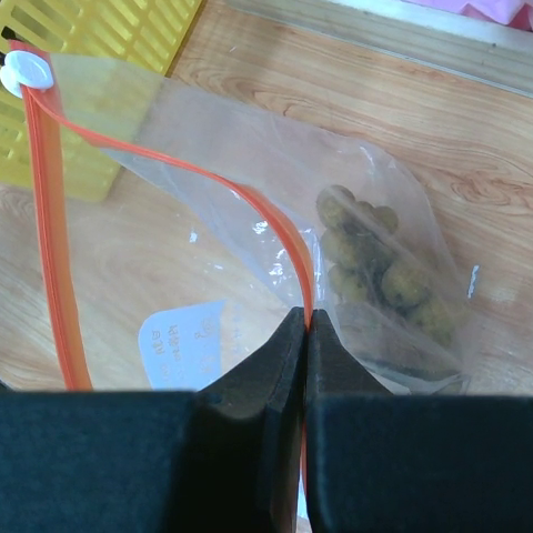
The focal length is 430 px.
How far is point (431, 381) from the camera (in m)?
0.310
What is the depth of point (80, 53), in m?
0.340
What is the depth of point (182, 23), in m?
0.423
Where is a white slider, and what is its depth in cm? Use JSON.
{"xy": [26, 72], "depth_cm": 15.7}
